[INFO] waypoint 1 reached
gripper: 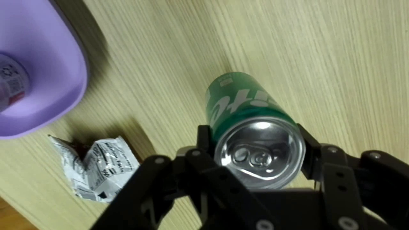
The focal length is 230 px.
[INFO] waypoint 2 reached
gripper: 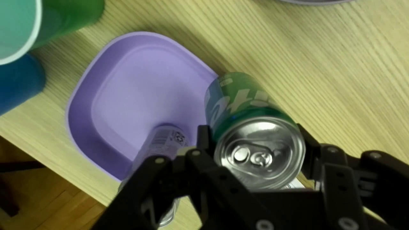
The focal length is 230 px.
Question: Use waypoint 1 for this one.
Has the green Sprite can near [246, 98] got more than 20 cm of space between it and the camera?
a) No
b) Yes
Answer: a) No

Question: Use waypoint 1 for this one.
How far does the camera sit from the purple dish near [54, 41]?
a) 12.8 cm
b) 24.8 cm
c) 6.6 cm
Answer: b) 24.8 cm

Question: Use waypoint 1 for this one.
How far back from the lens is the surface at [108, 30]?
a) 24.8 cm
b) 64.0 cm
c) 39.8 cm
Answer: a) 24.8 cm

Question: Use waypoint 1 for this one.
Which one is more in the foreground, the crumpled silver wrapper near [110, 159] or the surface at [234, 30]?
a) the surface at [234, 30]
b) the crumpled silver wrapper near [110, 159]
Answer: a) the surface at [234, 30]

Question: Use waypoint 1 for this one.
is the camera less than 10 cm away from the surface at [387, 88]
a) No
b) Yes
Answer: a) No

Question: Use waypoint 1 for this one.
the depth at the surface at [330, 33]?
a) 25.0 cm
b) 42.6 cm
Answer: a) 25.0 cm

